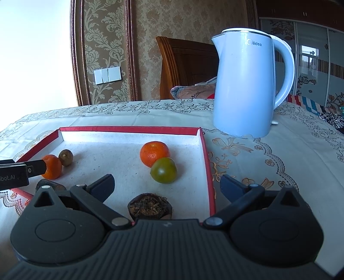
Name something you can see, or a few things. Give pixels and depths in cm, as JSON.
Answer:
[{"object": "dark dried fruit", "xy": [150, 207], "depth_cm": 14.7}, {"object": "blue kettle", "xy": [245, 86], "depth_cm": 28.6}, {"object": "tablecloth", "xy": [280, 155], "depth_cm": 24.5}]

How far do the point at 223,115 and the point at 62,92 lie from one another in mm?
892

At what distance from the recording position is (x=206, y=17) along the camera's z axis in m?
1.355

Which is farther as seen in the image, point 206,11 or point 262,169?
point 206,11

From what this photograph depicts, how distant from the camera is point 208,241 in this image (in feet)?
0.149

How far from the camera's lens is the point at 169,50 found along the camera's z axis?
3.608ft

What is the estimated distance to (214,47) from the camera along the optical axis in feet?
4.863

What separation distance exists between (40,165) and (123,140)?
0.175 metres

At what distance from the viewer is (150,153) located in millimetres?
225

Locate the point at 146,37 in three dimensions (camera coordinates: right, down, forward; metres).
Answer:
(-0.150, -0.737, 1.029)

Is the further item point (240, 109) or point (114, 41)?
point (114, 41)

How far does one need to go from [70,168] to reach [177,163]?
18.6 centimetres

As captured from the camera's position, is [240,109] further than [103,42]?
No

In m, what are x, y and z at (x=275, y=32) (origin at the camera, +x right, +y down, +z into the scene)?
(2.288, -2.185, 2.249)

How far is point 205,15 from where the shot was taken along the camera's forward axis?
4.357 ft

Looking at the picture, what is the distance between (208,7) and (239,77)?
1.699 meters

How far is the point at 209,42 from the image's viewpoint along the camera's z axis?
4.916 feet

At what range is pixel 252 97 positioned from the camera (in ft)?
0.943
